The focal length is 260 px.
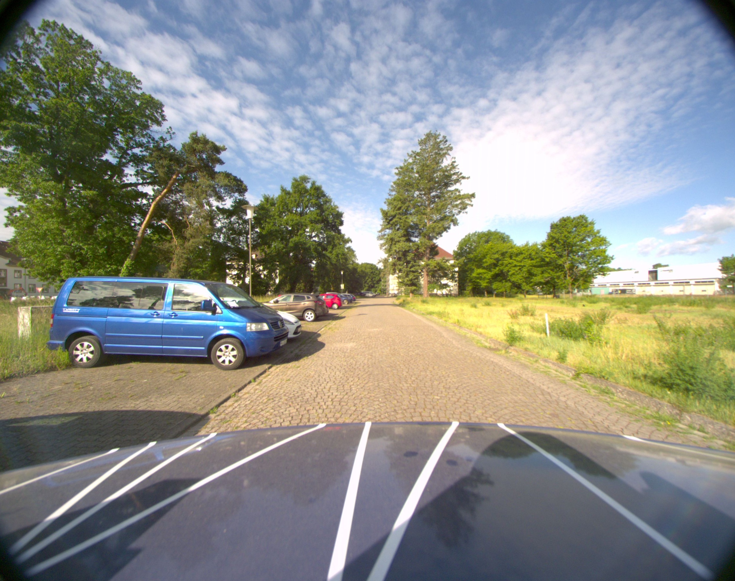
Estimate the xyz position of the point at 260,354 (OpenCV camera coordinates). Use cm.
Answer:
(-229, 128, 545)

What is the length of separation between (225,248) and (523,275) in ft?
157

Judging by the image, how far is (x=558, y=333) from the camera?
715 centimetres

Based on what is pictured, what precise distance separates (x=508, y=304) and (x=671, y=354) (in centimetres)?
2366

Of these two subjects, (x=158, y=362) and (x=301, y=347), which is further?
(x=301, y=347)

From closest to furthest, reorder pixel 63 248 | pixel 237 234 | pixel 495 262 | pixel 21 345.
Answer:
1. pixel 21 345
2. pixel 63 248
3. pixel 237 234
4. pixel 495 262

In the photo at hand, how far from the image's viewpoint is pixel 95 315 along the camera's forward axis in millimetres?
5355

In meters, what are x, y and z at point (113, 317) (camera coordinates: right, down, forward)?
(-5.28, 0.48, 5.34)

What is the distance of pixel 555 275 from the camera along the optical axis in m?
34.2

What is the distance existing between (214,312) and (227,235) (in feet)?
158

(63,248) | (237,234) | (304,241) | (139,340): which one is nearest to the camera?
(139,340)

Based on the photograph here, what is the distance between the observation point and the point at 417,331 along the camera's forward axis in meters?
11.0

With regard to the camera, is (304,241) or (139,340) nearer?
(139,340)

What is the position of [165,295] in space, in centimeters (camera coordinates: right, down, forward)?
(-430, 5, 545)

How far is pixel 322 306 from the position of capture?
47.5ft

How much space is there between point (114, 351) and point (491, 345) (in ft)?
31.4

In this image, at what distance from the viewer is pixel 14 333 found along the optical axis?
6.23m

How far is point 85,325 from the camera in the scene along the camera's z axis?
535 centimetres

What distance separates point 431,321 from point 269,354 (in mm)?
10918

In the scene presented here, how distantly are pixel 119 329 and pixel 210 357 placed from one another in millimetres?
1954

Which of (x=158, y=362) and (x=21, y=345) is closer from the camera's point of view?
(x=158, y=362)

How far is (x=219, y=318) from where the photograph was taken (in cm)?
545

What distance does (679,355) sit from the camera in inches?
183
